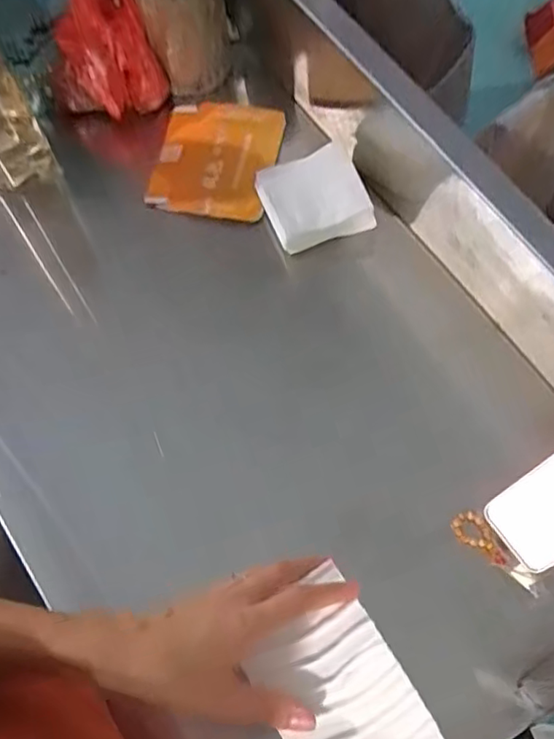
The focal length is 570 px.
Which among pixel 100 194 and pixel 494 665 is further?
pixel 100 194

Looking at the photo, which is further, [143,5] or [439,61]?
[439,61]

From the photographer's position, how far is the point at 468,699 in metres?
0.408

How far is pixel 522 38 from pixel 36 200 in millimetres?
1832

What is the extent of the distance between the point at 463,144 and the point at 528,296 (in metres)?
0.135

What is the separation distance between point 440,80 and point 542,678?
0.955 m

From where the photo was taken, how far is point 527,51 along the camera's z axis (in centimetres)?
208.9

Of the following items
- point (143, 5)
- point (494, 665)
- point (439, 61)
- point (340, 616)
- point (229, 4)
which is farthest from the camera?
point (439, 61)

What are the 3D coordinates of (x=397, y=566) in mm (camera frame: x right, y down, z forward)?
(111, 186, 482)

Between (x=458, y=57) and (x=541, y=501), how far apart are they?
852 millimetres

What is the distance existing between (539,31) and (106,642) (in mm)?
2208

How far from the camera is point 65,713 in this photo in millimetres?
340

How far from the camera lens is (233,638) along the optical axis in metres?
0.323

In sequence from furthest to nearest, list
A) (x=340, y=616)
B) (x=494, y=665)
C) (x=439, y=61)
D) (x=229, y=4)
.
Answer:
(x=439, y=61) > (x=229, y=4) > (x=494, y=665) > (x=340, y=616)

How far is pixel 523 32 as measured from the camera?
2041 millimetres

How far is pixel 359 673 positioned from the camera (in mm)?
345

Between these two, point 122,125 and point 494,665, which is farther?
point 122,125

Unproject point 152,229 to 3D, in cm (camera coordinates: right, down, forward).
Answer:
(-13.3, -13.0, 69.7)

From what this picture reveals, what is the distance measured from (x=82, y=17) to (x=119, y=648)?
1.945ft

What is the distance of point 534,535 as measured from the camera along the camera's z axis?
45.9cm

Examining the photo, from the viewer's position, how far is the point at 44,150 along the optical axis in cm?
74.0

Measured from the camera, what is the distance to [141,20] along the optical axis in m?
0.701

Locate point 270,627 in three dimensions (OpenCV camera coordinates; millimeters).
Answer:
(-3, 169, 333)
